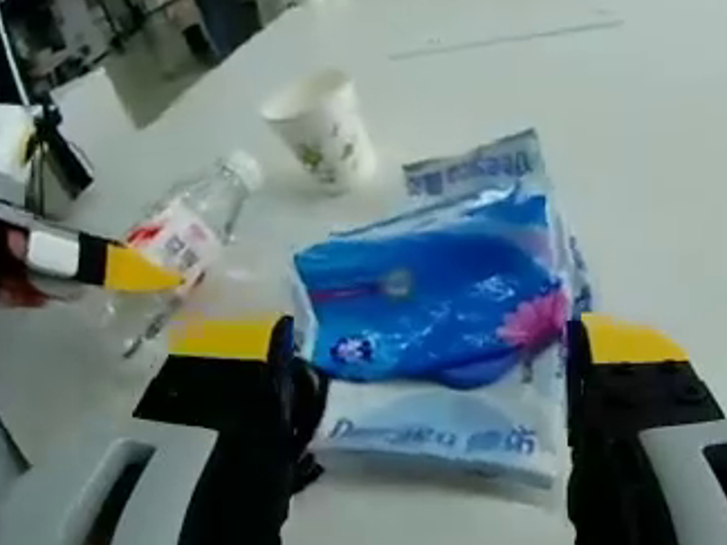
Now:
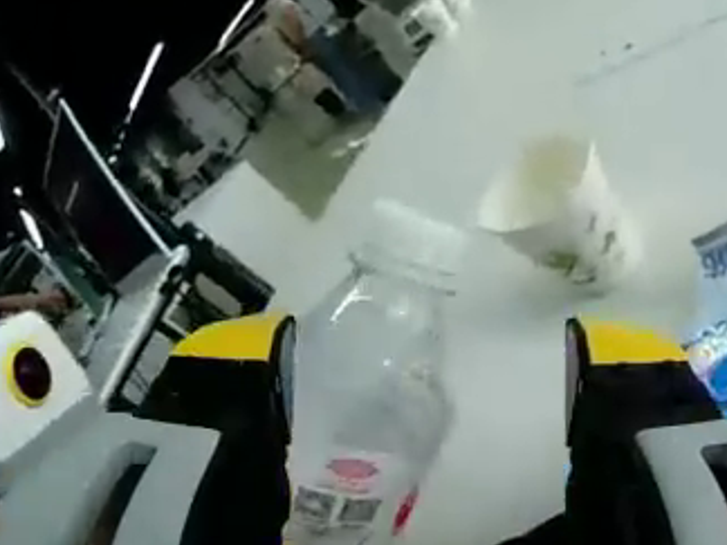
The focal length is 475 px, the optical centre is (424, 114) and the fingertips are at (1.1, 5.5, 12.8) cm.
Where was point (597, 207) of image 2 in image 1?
[341, 119]
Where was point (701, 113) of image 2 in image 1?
[459, 94]
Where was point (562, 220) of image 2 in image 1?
[311, 118]
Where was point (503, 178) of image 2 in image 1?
[291, 88]
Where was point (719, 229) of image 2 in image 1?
[423, 162]
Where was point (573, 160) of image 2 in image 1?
[337, 83]
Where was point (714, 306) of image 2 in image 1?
[403, 210]
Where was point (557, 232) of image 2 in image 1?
[308, 128]
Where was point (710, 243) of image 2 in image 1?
[416, 171]
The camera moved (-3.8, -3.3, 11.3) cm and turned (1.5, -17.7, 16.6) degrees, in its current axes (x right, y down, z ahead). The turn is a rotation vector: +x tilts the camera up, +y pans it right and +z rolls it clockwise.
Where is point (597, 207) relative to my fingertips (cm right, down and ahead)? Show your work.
In image 1: (341, 119)
Lens distortion: too large to triangulate
Depth by eye ≈ 22.9 cm
Right of the camera ≈ 8.9 cm
Down from the camera ≈ 4.8 cm
From the fingertips = (right, down, depth) - fingertips = (8.9, 4.8, 22.9) - (1.1, 5.5, 12.8) = (7.8, -0.7, 10.1) cm
Between the fingers? no
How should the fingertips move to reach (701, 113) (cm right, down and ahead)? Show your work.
In image 1: (459, 94)
Lens distortion: too large to triangulate
Depth by eye ≈ 29.7 cm
Right of the camera ≈ 19.7 cm
Down from the camera ≈ -0.1 cm
From the fingertips = (right, down, depth) - fingertips = (19.7, -0.1, 29.7) - (1.1, 5.5, 12.8) = (18.6, -5.6, 16.9) cm
Between the fingers? no
